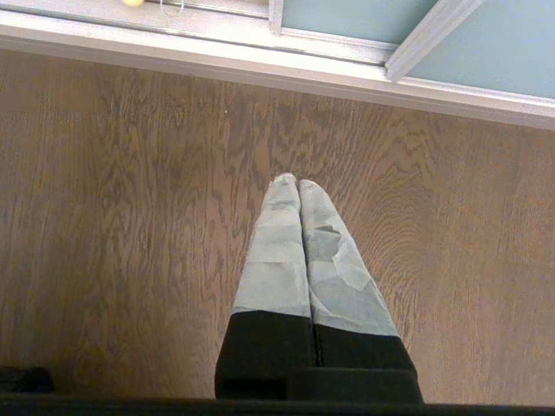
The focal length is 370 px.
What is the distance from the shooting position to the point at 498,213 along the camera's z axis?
64.2cm

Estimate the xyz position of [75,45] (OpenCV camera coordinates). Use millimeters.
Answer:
(-308, -247, 547)

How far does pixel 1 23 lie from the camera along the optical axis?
0.50 m

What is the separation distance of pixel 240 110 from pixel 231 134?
0.138 ft

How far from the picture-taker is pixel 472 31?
37.8 centimetres

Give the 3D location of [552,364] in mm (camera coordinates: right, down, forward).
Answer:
(481, 275, 657)

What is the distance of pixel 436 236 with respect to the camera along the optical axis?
636mm

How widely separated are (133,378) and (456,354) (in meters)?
0.55

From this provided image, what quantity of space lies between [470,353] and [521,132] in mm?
389

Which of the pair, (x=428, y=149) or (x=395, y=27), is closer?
(x=395, y=27)

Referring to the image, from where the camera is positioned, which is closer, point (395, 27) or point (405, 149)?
point (395, 27)

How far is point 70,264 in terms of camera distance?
593mm

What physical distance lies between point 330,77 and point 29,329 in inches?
24.77

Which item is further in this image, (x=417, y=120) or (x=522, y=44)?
(x=417, y=120)

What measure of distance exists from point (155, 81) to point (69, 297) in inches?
15.13

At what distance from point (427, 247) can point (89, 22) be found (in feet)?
2.07

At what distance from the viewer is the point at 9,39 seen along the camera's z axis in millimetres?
546

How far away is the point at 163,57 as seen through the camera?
0.53m

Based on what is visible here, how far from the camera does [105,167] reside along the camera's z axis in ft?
1.94

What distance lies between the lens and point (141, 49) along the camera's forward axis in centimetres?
52.3

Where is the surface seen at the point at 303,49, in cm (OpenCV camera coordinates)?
(3.6, -22.5, 52.7)
